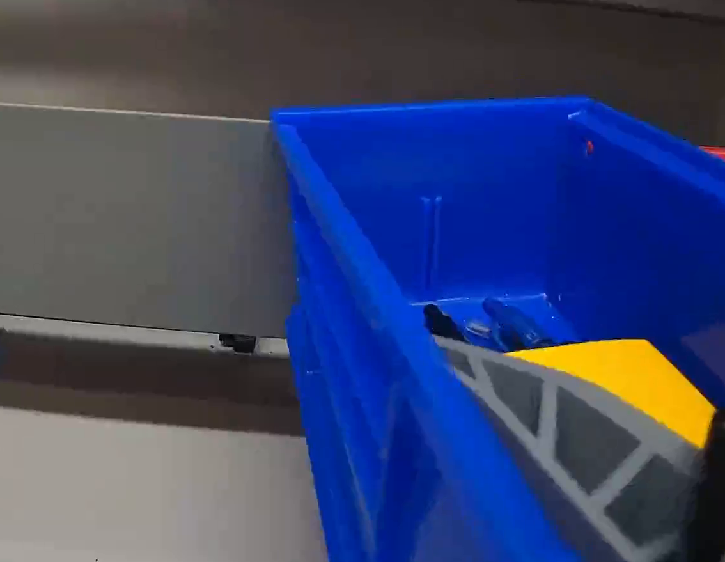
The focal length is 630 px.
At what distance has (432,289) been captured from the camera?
219 millimetres

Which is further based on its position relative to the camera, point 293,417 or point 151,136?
point 293,417

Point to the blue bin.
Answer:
(619, 247)

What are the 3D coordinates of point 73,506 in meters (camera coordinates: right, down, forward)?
(-0.111, 0.094, 0.240)

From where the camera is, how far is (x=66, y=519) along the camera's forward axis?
0.765 feet

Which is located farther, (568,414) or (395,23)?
(395,23)

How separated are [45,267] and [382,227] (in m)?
0.120

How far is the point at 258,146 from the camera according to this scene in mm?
199

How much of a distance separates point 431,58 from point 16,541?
11.48 inches

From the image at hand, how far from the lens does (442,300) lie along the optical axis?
0.726 ft

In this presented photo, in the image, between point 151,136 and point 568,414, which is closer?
point 568,414

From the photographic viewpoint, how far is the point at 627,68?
34.8 centimetres

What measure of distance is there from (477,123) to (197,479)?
183mm

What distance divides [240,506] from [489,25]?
257 millimetres

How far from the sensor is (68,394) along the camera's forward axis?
292mm

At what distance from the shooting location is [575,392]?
89 millimetres

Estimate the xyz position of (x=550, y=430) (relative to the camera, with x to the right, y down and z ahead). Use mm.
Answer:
(23, 18, 85)

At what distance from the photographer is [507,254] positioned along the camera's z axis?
0.226m
